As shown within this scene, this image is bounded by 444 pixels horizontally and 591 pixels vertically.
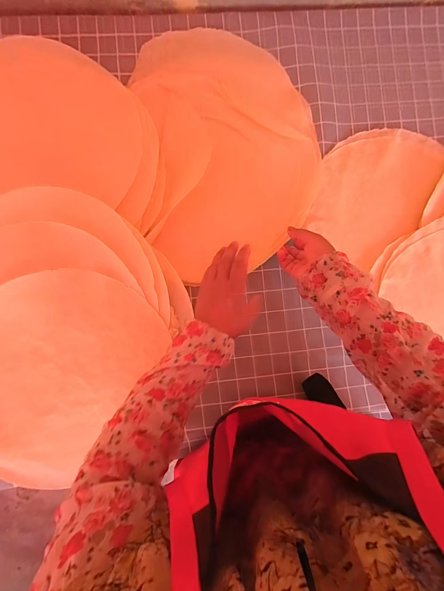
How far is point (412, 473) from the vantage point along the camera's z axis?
0.193 meters

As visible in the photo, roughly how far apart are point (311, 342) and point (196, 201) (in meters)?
0.340

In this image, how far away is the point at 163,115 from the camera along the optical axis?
515 millimetres

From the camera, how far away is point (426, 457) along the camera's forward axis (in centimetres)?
19.9

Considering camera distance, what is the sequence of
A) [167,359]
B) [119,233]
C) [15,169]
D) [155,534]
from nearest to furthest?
[155,534] < [167,359] < [119,233] < [15,169]

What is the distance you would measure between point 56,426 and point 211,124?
1.958ft

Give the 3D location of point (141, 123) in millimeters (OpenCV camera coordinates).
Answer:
(-145, -310, 512)

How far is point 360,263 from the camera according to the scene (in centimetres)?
53.9

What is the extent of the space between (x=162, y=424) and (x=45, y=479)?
0.965 feet

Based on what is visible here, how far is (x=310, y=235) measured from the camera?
17.06 inches

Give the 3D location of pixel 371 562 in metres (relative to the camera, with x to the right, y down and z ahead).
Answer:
(0.078, 0.139, 0.146)

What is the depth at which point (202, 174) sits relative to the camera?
518 millimetres

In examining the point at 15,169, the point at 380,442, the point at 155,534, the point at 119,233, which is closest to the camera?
the point at 155,534

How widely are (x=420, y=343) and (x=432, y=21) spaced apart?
719 millimetres

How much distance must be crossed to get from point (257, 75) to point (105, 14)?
314mm

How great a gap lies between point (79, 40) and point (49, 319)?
526 mm

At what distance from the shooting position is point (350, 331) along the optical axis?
370mm

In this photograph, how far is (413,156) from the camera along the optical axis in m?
0.556

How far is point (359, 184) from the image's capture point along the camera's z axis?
0.557m

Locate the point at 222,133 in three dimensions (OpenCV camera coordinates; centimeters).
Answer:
(0.0, -30.0, 52.5)

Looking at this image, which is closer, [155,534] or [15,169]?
[155,534]

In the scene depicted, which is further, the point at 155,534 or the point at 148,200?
the point at 148,200
